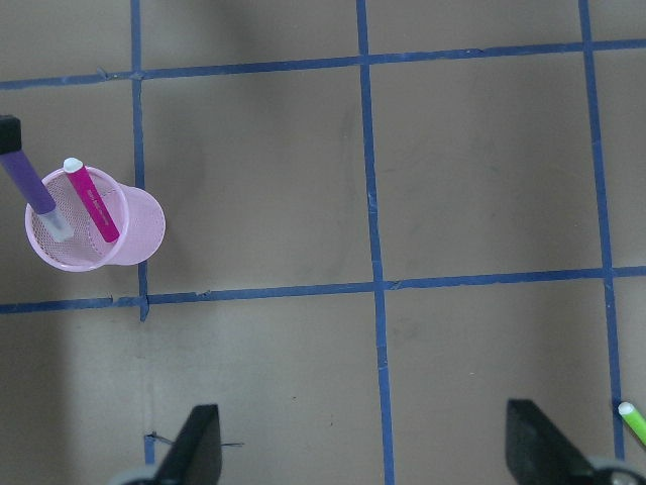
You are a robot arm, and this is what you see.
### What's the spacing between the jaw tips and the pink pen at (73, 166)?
319 mm.

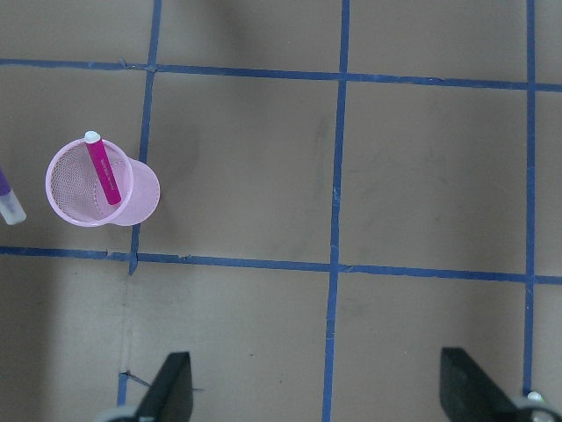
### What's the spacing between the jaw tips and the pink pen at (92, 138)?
326 mm.

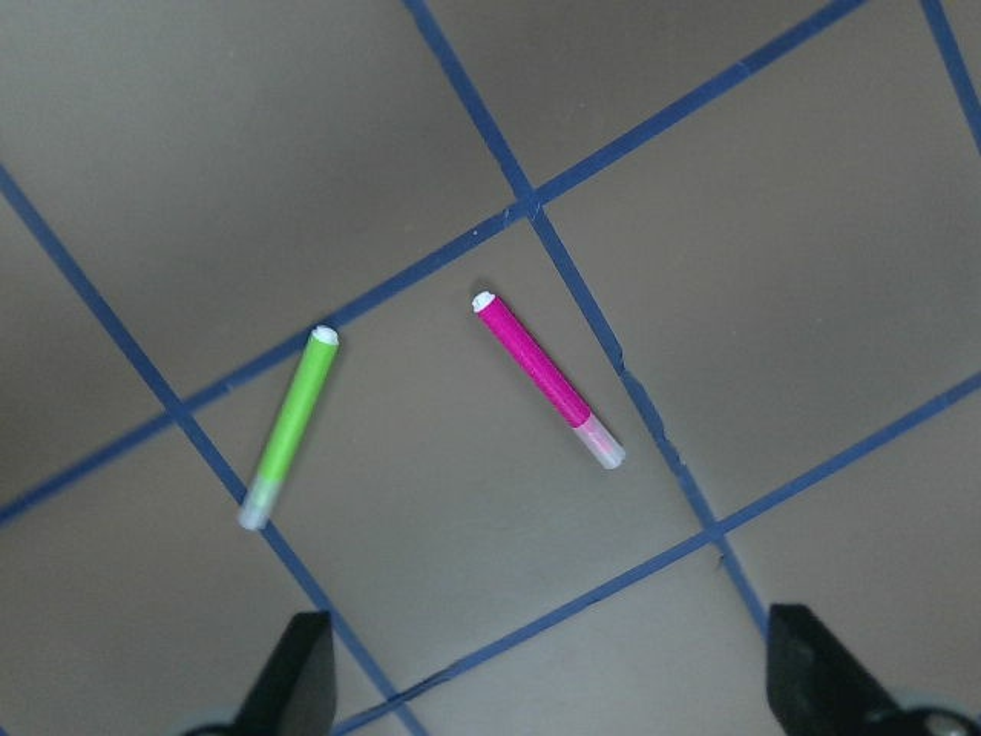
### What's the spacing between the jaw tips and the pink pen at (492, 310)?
255 mm.

